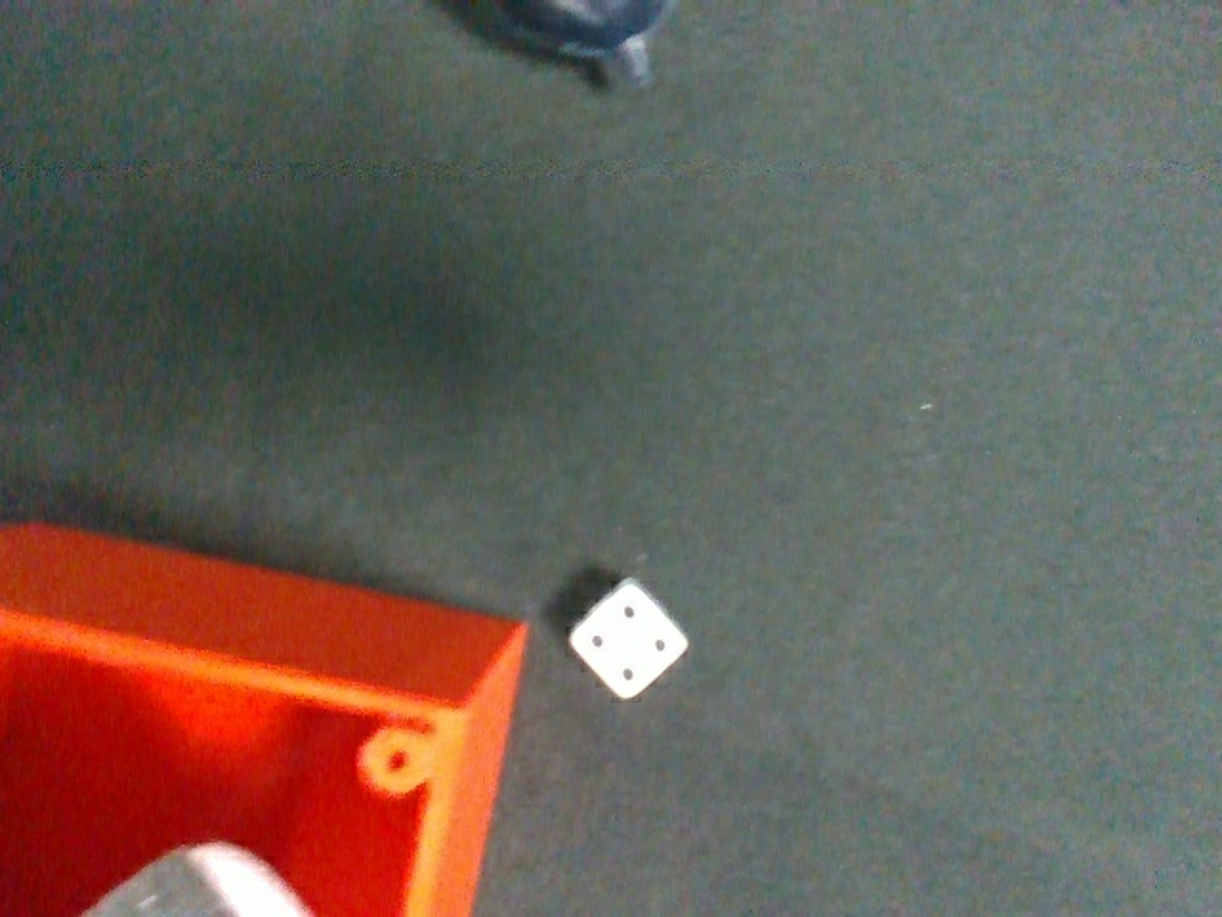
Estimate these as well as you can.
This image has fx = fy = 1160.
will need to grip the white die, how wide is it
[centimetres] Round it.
Best guess: 2 centimetres.
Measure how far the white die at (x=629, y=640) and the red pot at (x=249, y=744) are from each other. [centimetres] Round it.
approx 8 centimetres
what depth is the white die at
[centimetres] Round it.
That's 22 centimetres.
